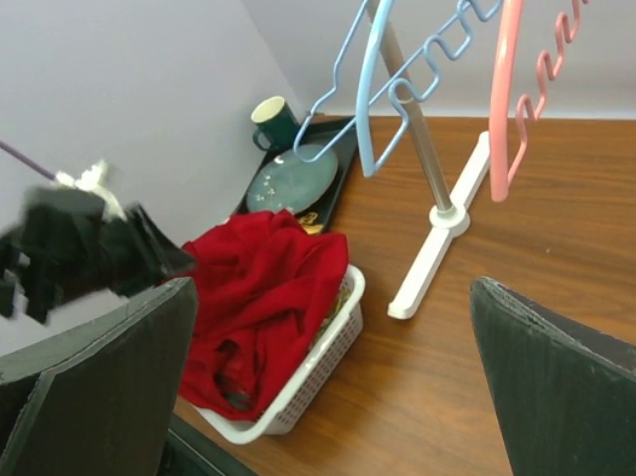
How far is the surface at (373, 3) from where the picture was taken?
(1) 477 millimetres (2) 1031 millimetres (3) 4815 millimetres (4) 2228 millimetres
(1)
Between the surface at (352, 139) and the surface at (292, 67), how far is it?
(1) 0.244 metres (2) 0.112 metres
(1)
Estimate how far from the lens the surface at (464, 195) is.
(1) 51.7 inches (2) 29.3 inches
(2)
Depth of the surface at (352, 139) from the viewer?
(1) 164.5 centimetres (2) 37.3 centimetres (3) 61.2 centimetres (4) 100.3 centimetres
(4)
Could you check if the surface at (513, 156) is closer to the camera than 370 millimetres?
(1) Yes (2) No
(2)
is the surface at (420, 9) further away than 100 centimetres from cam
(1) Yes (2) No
(2)
